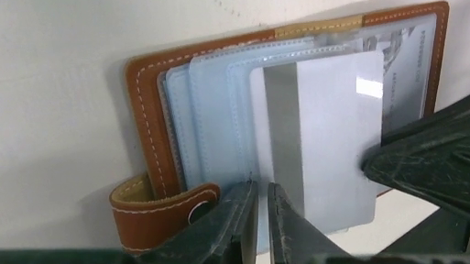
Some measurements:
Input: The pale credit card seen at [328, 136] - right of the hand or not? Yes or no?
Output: Yes
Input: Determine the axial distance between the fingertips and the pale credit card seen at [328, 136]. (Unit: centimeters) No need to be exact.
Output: 2 centimetres more.
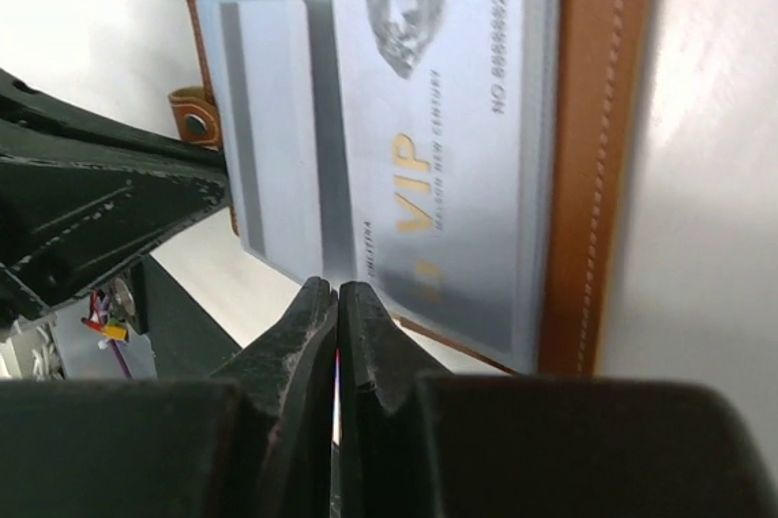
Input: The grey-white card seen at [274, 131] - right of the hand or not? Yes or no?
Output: No
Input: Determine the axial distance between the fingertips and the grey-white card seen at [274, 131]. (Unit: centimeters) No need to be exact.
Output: 5 centimetres more.
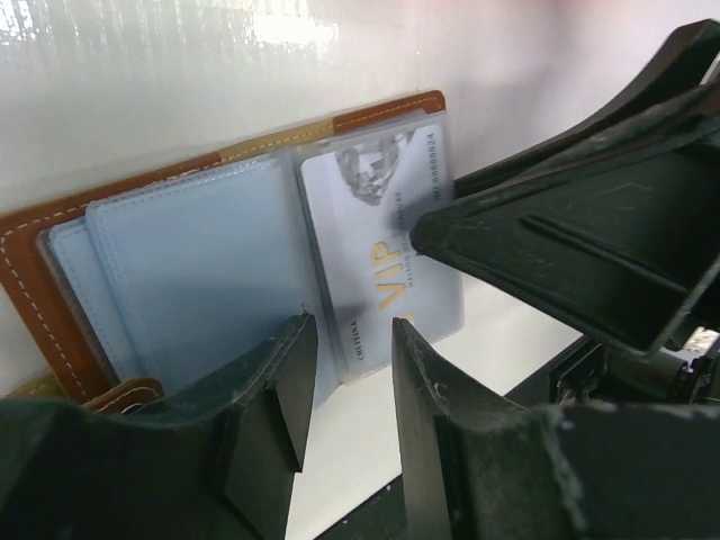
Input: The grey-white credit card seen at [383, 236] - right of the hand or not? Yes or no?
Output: Yes
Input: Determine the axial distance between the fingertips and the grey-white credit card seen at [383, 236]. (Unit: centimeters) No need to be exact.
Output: 3 centimetres more.
